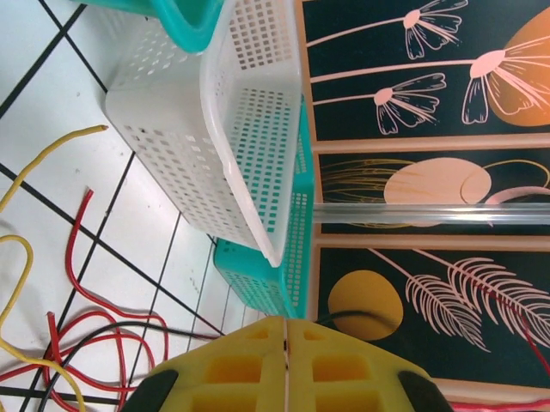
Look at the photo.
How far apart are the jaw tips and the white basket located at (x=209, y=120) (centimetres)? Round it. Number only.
14
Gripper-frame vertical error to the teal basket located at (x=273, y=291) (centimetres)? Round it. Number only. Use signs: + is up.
-23
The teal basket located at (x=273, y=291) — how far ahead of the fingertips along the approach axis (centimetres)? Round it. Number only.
29
